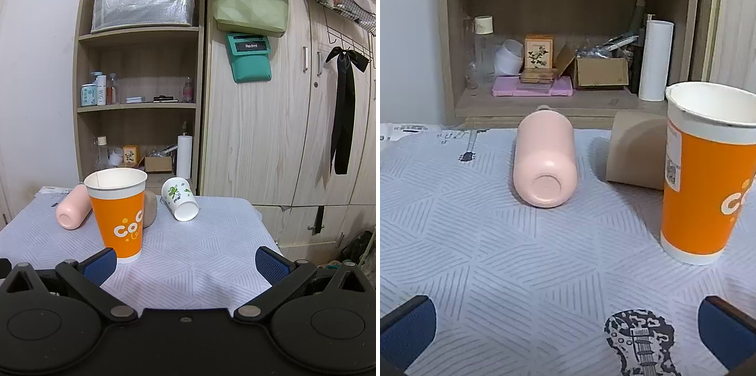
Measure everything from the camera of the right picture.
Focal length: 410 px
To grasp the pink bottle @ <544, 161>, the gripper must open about 0.058 m.
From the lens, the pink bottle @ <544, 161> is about 0.362 m away.
